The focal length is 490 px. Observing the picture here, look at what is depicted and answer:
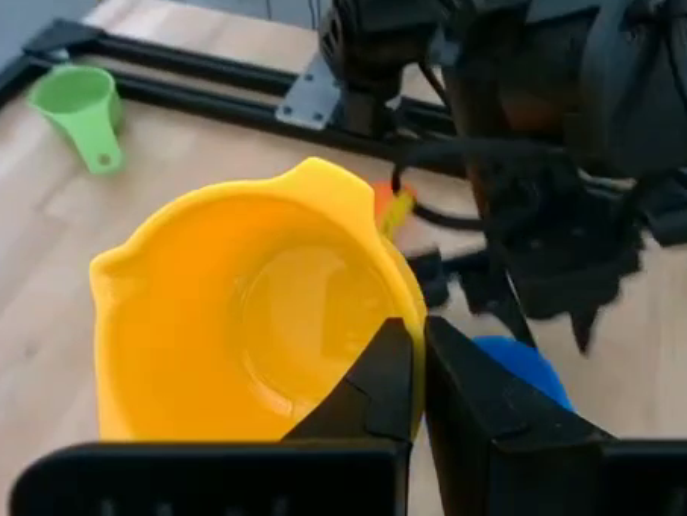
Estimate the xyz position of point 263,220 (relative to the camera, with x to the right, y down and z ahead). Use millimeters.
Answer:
(-20, -9, 124)

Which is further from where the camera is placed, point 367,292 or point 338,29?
point 338,29

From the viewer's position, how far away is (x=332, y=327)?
138 mm

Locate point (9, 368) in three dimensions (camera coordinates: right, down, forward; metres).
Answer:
(-0.234, 0.077, 0.356)

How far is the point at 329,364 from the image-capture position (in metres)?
0.139

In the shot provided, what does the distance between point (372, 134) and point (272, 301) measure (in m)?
0.340

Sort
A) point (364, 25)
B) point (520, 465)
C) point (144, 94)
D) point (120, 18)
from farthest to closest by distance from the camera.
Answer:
point (120, 18)
point (144, 94)
point (364, 25)
point (520, 465)

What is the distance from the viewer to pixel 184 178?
458mm

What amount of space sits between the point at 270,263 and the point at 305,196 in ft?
0.128

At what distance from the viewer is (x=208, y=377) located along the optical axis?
134 mm

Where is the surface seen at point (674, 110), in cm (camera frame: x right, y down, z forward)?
(11.9, -5.3, 16.9)

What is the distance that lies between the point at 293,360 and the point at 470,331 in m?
0.250

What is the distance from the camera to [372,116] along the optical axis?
440 millimetres

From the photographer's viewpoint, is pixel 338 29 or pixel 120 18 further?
pixel 120 18

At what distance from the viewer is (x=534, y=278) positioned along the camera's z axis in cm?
22.1

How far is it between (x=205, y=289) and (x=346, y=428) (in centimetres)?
8.3

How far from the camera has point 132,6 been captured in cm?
62.4

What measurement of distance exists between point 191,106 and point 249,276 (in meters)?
0.412

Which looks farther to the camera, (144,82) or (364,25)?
(144,82)

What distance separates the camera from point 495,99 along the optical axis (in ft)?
0.694

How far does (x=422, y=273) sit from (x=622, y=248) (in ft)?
0.358

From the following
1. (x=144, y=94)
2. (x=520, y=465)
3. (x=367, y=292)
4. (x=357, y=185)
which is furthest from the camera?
(x=144, y=94)

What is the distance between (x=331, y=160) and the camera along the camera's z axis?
0.467 m
